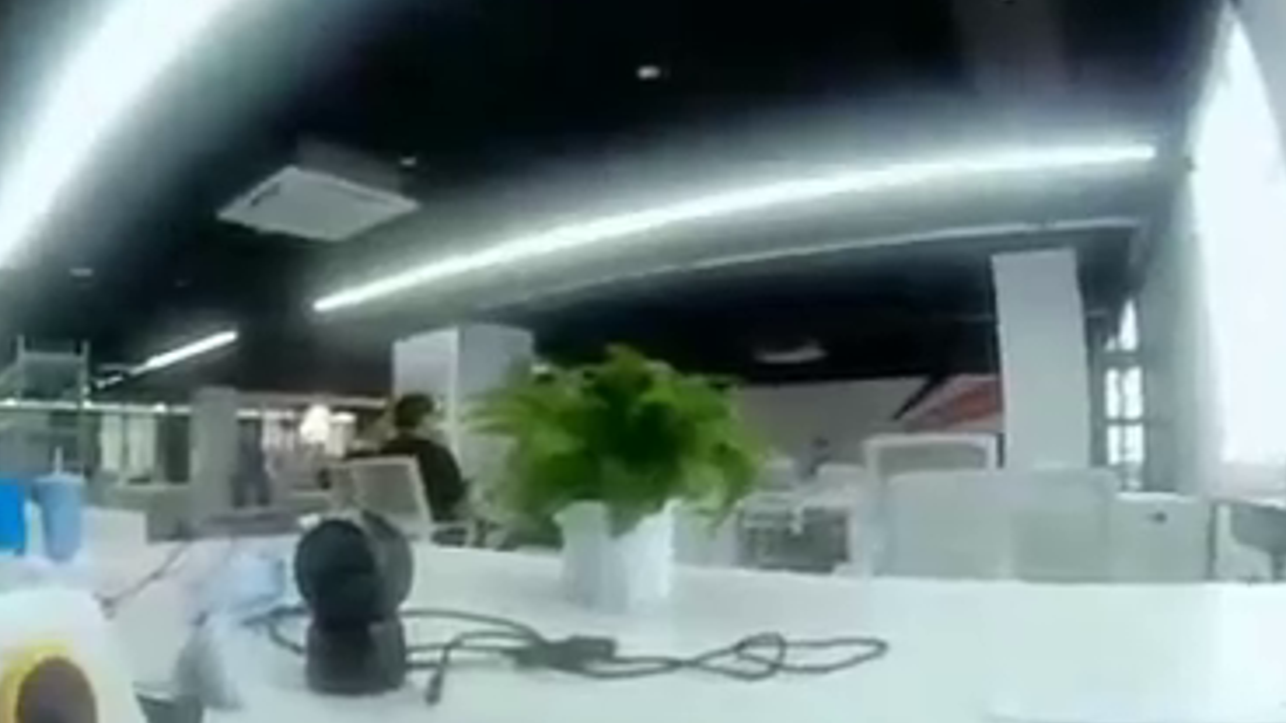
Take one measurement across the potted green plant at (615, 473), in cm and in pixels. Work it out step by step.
True span ~ 27.7 cm
Endpoints: (526, 523), (730, 409)
Span in the image = sqrt((730 - 526)**2 + (523 - 409)**2) = 234 px
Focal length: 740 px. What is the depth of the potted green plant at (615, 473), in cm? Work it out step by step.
Depth = focal length * true span / span in the image = 740 * 27.7 / 234 = 87.6 cm
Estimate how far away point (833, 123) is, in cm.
319.2
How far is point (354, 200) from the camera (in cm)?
372.7
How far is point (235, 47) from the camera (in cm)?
247.5
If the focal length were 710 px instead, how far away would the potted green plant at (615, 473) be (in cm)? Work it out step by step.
Depth = focal length * true span / span in the image = 710 * 27.7 / 234 = 84.0 cm
